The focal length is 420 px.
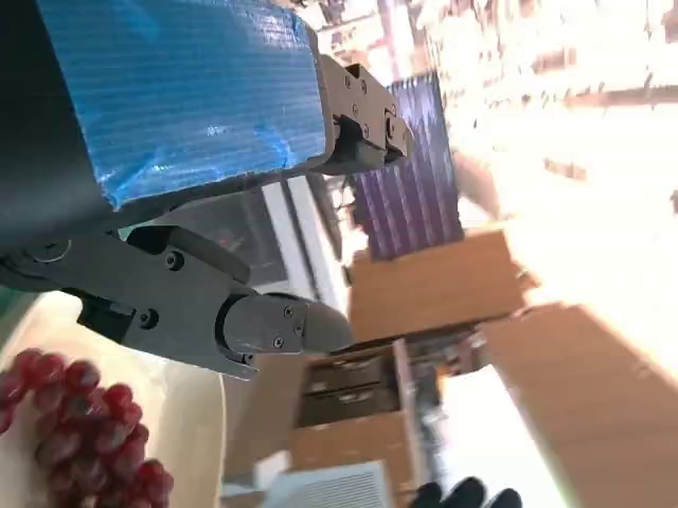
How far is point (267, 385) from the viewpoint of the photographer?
252.7 centimetres

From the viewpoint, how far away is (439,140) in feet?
4.510

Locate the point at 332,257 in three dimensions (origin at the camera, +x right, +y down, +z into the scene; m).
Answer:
(-0.019, 0.004, 1.436)

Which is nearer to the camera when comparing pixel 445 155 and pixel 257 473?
pixel 257 473

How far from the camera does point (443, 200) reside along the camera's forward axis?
1.459 metres

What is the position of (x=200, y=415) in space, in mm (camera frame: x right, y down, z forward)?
(-127, 147, 383)

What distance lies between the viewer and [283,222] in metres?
1.315

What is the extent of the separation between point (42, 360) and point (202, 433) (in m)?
0.179

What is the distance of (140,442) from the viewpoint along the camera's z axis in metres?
0.266

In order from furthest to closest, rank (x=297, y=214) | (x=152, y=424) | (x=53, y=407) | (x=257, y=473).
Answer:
1. (x=297, y=214)
2. (x=257, y=473)
3. (x=152, y=424)
4. (x=53, y=407)

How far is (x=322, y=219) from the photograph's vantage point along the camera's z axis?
141.7cm

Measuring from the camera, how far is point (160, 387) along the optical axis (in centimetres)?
37.6

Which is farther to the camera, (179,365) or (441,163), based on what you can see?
(441,163)

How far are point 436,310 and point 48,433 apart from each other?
334.9cm

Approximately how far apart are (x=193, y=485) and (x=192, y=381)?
0.286ft

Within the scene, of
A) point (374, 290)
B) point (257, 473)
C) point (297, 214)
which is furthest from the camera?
point (374, 290)

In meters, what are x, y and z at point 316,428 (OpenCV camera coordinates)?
(-0.137, 1.103, 2.662)

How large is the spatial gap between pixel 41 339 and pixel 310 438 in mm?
2554

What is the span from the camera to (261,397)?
2.390m

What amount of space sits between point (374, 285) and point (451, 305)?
2.175 feet

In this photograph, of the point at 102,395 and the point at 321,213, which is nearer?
the point at 102,395

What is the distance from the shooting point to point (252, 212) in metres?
1.573

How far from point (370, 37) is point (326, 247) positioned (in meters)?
3.094
